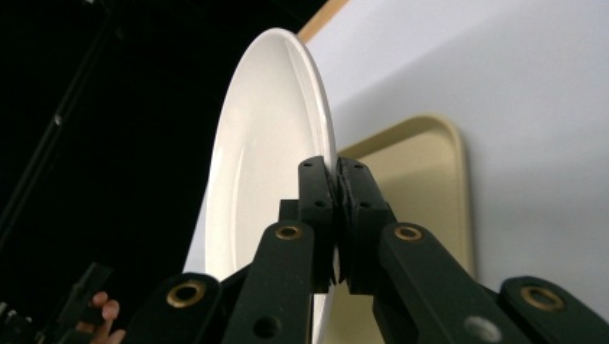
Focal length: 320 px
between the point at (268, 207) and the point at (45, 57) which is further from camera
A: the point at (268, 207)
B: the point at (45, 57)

B

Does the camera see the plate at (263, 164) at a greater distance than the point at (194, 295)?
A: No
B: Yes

B

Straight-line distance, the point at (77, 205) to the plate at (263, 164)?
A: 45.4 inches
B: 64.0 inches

A

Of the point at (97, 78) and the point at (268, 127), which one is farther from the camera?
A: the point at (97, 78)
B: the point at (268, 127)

A

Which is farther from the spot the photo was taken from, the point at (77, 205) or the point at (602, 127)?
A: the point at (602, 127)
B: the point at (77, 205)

B

